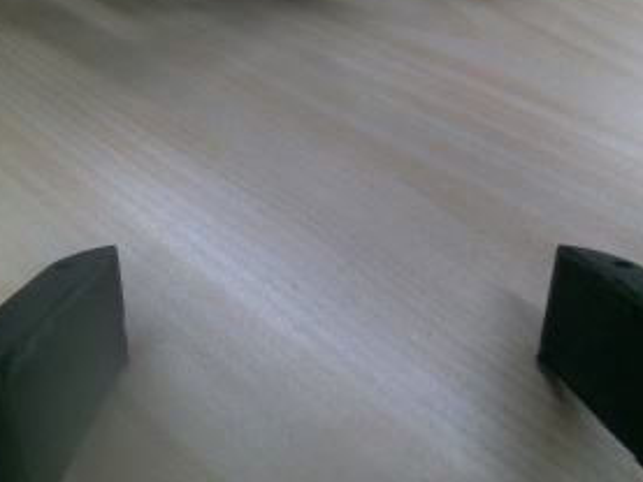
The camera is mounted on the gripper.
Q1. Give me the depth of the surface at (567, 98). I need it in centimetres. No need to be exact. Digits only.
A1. 14

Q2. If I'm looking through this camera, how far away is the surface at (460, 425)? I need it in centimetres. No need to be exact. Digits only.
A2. 10

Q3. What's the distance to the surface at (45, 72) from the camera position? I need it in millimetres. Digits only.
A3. 134

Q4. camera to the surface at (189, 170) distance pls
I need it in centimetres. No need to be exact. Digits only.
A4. 12

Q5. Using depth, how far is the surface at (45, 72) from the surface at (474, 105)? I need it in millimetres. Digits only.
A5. 117

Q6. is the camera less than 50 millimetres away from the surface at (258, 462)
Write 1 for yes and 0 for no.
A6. 0

